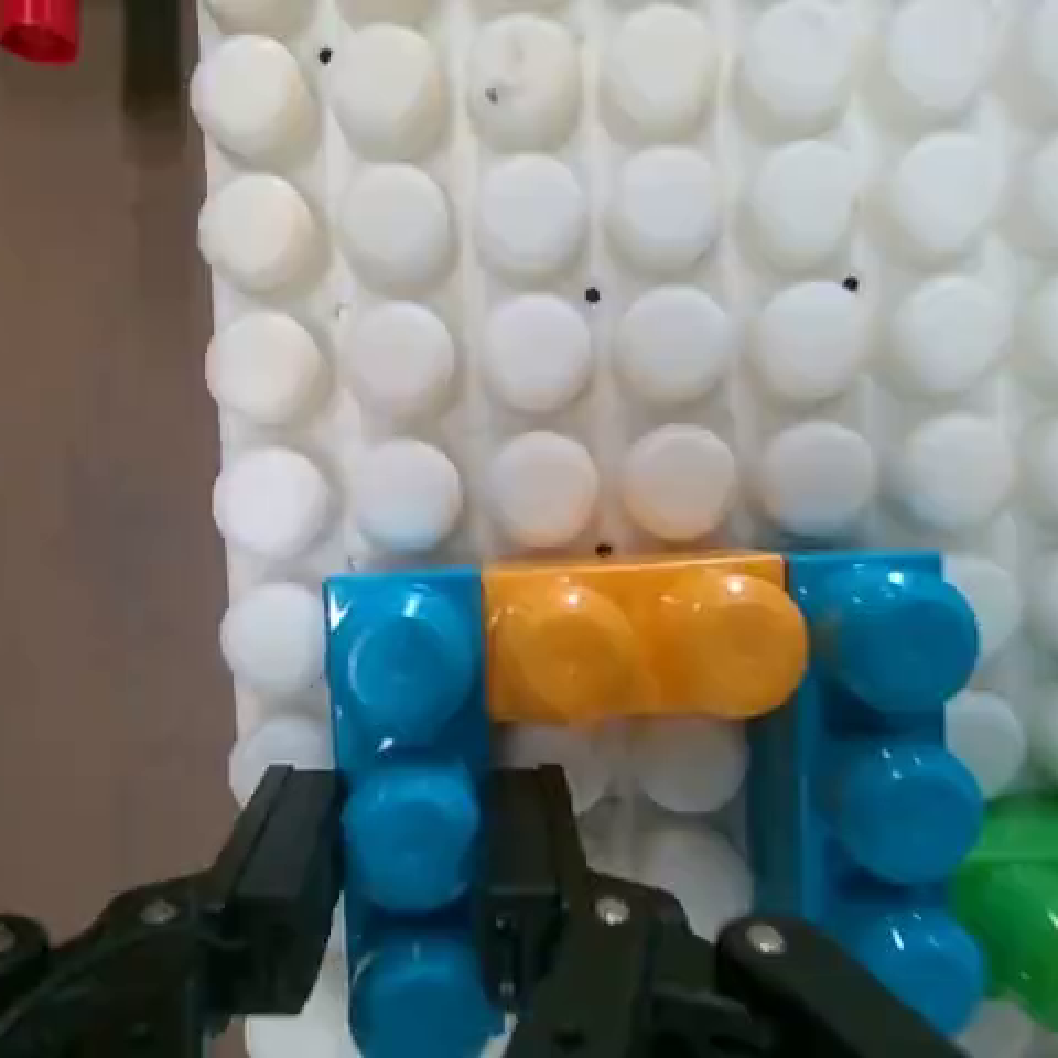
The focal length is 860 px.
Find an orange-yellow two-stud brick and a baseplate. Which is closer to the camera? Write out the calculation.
Orange-yellow two-stud brick: pixel (644, 640), depth ~ 16.4 cm
Baseplate: pixel (684, 289), depth ~ 19.2 cm
Comparison: 16.4 < 19.2
Closer: orange-yellow two-stud brick
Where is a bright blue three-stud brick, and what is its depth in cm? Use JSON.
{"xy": [408, 814], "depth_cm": 12.9}
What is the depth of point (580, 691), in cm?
16.1
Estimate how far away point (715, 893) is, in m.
0.198
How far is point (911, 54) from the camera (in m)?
0.189
